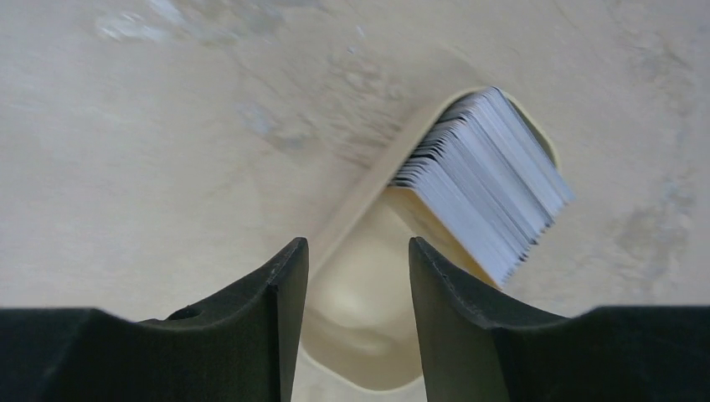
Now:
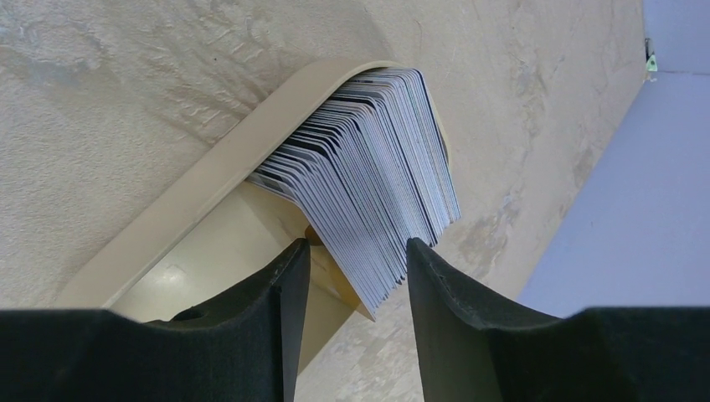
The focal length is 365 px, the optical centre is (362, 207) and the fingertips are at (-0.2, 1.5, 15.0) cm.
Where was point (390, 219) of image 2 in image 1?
[498, 202]
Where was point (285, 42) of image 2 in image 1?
[412, 93]
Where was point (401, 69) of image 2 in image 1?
[484, 90]
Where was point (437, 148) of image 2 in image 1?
[529, 141]
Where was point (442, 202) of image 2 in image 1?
[548, 184]
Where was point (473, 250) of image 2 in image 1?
[637, 244]
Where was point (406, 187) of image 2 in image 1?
[507, 174]
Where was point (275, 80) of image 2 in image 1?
[406, 119]
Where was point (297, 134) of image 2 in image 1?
[418, 150]
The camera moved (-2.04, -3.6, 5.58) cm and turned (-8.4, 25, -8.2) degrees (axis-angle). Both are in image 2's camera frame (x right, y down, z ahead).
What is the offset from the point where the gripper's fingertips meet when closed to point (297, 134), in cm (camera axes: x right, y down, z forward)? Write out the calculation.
Match in image 1: (418, 150)
Lens distortion: small
Corrected for the turn = (418, 150) rotated by (8.4, -25, 8.2) degrees = (267, 88)
Parallax in y = 88 − 134 = -46 px
Pixels from centre = 88 − 207 = -119 px
Depth = (focal length × move down − pixels from centre × move ahead) ÷ parallax = (365 × (-3.6) − (-119) × 5.58) ÷ (-46) = (-1314 − (-664.02)) ÷ (-46) = -649.98 ÷ (-46) = 14.1 cm
Right of the camera = (x − centre x) × depth ÷ focal length = (297 − 362) × 14.1 ÷ 365 = -2.5 cm
Down from the camera = (y − centre y) × depth ÷ focal length = (134 − 207) × 14.1 ÷ 365 = -2.8 cm
Offset = (right, down, depth) − fingertips = (-2.5, -2.8, 14.1) − (-0.2, 1.5, 15.0) = (-2.3, -4.3, -0.9) cm
Between the fingers? no
